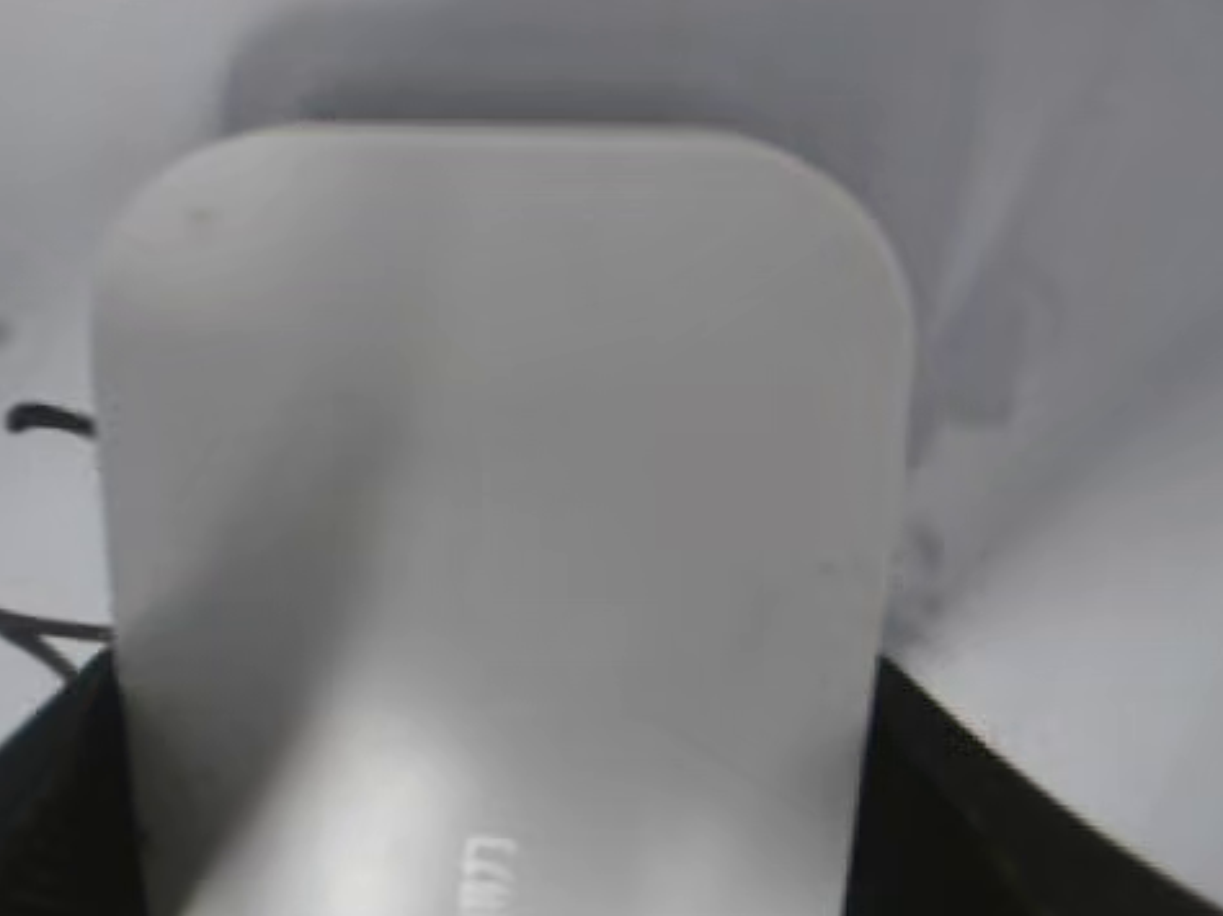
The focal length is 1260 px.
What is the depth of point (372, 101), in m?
0.124
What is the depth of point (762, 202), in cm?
9.3
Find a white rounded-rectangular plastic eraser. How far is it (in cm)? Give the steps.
Position in the image: (504, 429)
Edges: (119, 627), (878, 627)
Apparent size = 878 - 119 = 759 px
True size: about 6.1 cm
Distance = focal length * true size / apparent size = 1260 * 6.1 / 759 = 10.1 cm
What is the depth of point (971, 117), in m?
0.121
